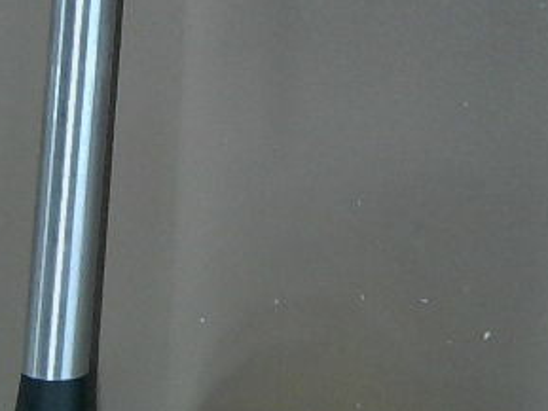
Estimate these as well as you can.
I'm checking: the spot at pixel (x=198, y=177) further than 150 mm from the camera?
(1) No
(2) Yes
2
Estimate the camera's range to the spot at pixel (x=374, y=404).
(1) 726 mm
(2) 333 mm
2
Is distance camera to the spot at pixel (x=249, y=366) smaller than 770 mm?
(1) No
(2) Yes
2
What's the depth to the spot at pixel (x=135, y=19)?
(1) 191 mm
(2) 342 mm
(3) 612 mm
2
What depth does the camera see the spot at pixel (x=188, y=300) at?
(1) 346 mm
(2) 528 mm
1
From where this photo was taken, how far away is the spot at pixel (x=10, y=324)?
(1) 365 mm
(2) 207 mm
(3) 643 mm
(4) 1133 mm
1
